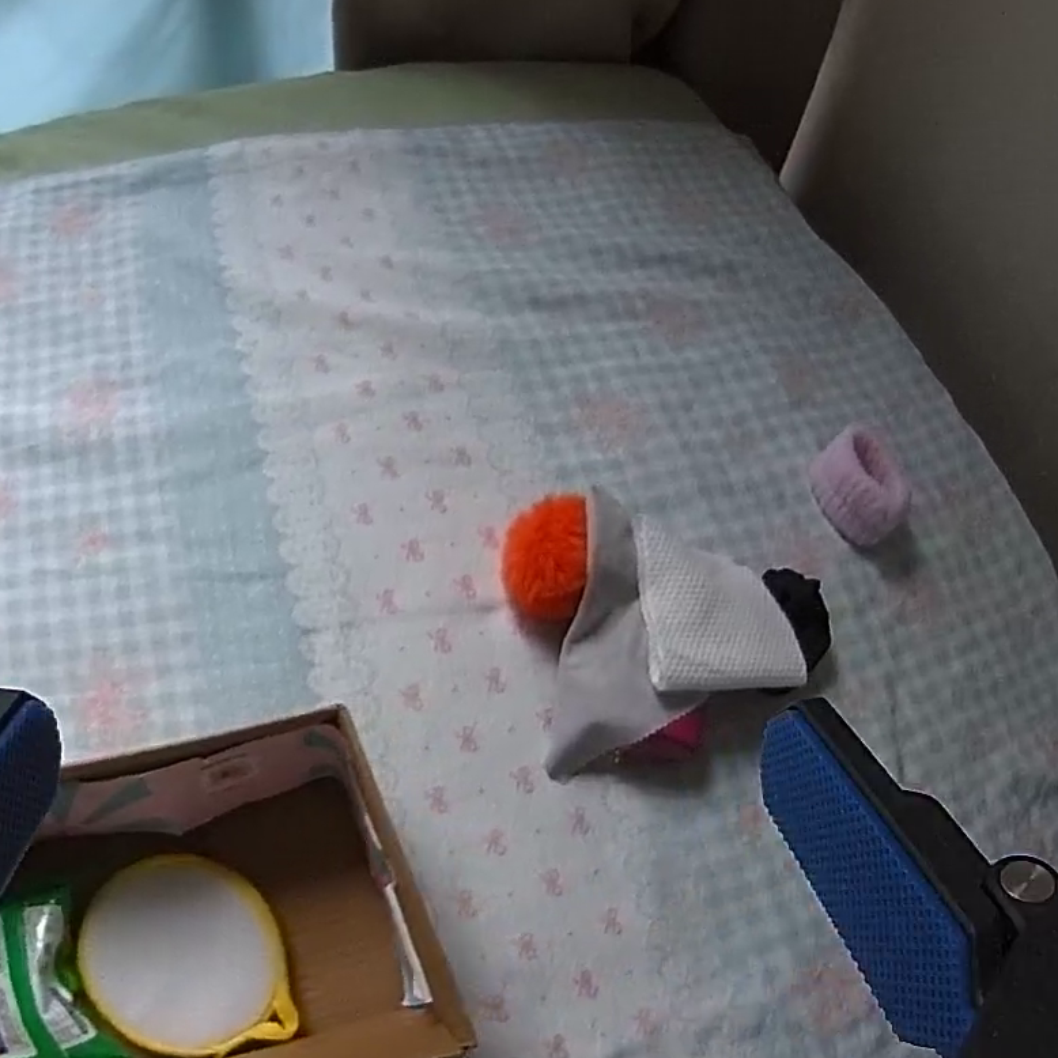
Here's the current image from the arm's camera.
Query: I need the white textured cloth at (720, 634) at the orange pom-pom. Do I move it left or right in the picture?
Result: Left.
Query: With respect to the green wipes packet, is the cardboard box at (274, 798) on the right or the left as seen in the photo?
Result: Right.
Query: The gripper's maximum opening is 30 mm. Is the orange pom-pom narrow enough to go between the fingers? (Y/N)
Result: N.
Query: Is the cardboard box at (274, 798) on the right-hand or left-hand side of the grey cloth at (605, 701) in this picture?
Result: Left.
Query: Does the cardboard box at (274, 798) need to move down or up in the image so that it reaches the green wipes packet?
Result: Down.
Query: Take the orange pom-pom as the reference point: in the frame, is the cardboard box at (274, 798) up or down from it?
Result: Down.
